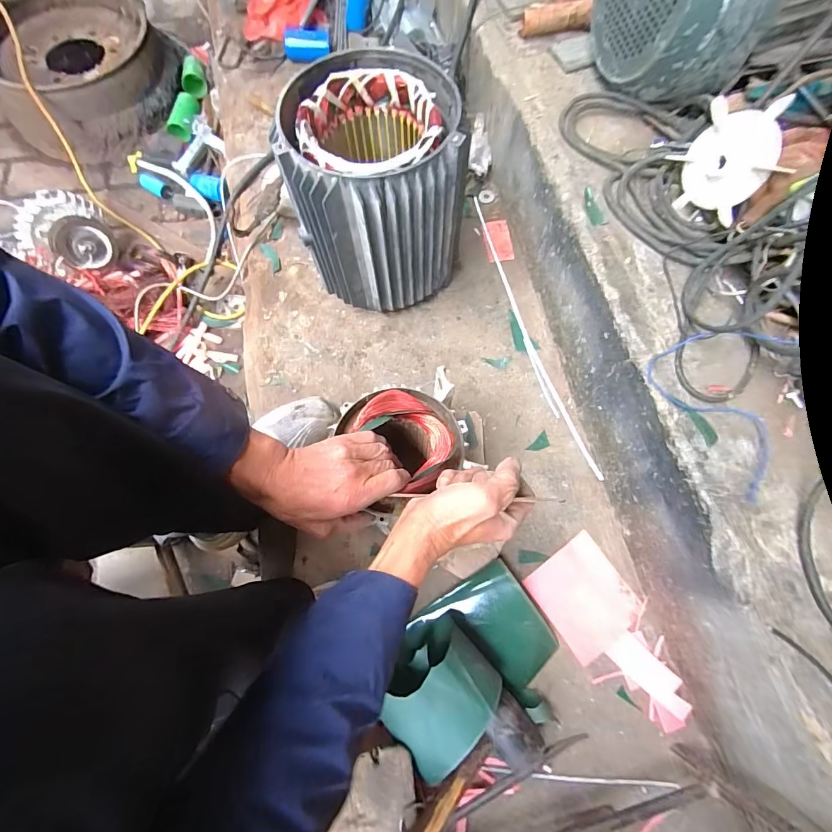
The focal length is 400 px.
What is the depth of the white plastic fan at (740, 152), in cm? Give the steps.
Endpoints: (723, 95), (724, 227)
True span ≈ 15.8 cm
Span in the image = √((724 − 723)² + (227 − 95)²) = 132 px
Depth = focal length × true span / span in the image = 400 × 15.8 / 132 = 47.9 cm
